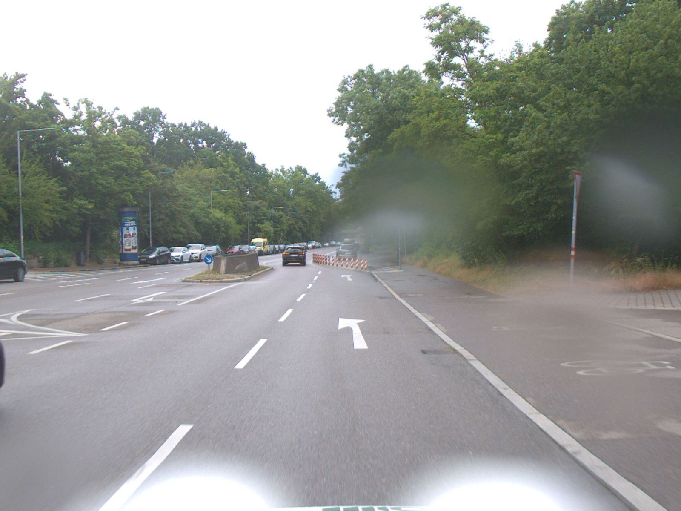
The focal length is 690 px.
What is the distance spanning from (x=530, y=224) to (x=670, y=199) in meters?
4.77

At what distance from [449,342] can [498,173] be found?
692 inches

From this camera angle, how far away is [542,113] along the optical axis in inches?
930

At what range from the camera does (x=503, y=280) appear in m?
24.5

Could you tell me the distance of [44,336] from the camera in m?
12.5

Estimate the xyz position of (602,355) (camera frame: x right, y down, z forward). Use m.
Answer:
(3.55, 1.29, 9.31)

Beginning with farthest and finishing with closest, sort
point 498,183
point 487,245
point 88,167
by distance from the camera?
point 88,167 → point 487,245 → point 498,183

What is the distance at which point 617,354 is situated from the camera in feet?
32.1

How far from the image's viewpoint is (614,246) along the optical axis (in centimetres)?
2359

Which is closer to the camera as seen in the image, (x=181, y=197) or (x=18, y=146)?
(x=18, y=146)

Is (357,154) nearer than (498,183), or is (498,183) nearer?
(498,183)

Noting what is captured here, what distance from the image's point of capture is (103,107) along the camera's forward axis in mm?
52650

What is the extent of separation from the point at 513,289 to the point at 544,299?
3382 millimetres

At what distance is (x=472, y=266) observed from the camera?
107 feet

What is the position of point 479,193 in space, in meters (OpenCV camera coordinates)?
(5.95, -2.51, 29.34)

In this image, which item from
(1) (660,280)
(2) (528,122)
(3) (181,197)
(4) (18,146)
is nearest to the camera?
(1) (660,280)

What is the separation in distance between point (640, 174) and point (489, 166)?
7.11 metres

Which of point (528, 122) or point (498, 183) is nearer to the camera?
point (528, 122)

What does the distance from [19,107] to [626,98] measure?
44861 millimetres

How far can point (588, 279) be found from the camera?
20.7m

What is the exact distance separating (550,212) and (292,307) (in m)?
9.63

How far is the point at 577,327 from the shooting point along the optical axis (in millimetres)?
12497

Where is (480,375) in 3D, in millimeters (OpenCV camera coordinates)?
(1741, 1429, 8568)
